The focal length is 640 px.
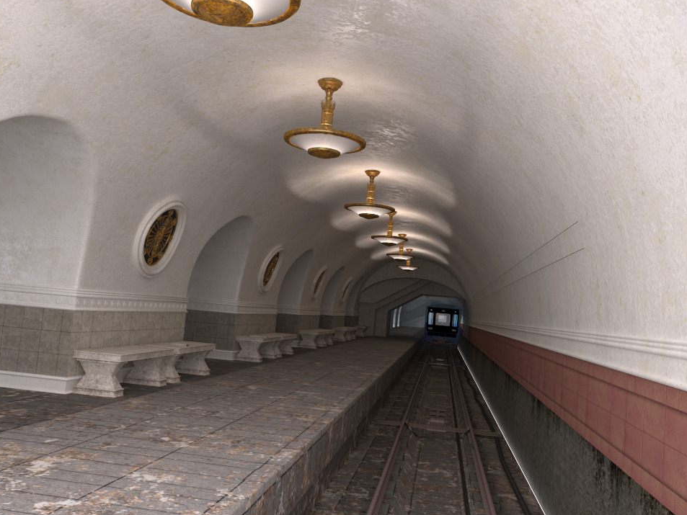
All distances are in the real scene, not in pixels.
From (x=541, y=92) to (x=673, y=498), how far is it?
2.97 m

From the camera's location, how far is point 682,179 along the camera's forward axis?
10.7 feet

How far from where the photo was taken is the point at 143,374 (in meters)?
8.75

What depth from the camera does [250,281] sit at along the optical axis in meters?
14.1

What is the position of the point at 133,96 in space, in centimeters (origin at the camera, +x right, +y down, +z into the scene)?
(-221, -169, 673)

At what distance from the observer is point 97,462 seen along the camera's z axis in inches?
183

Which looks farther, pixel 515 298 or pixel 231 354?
pixel 231 354

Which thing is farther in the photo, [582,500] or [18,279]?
[18,279]

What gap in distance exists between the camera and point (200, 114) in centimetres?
789

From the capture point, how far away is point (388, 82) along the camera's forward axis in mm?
7473

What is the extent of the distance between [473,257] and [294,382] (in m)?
8.07

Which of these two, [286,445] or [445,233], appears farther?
[445,233]

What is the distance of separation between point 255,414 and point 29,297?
3.08m

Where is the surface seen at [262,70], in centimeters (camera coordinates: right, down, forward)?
(-94, -216, 736)

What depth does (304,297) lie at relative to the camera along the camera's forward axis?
19847mm

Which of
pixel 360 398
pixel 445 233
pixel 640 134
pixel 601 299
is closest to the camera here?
pixel 640 134

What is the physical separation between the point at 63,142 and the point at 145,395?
3.15 m

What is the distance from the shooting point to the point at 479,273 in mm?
17797

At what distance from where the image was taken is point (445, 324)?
128ft

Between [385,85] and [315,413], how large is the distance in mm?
3983

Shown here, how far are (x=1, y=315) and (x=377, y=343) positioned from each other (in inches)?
760

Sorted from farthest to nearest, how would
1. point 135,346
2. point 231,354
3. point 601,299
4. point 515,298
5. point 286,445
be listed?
point 231,354 > point 515,298 > point 135,346 > point 286,445 > point 601,299

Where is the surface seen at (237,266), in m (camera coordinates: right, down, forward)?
(-2.23, 0.18, 13.46)
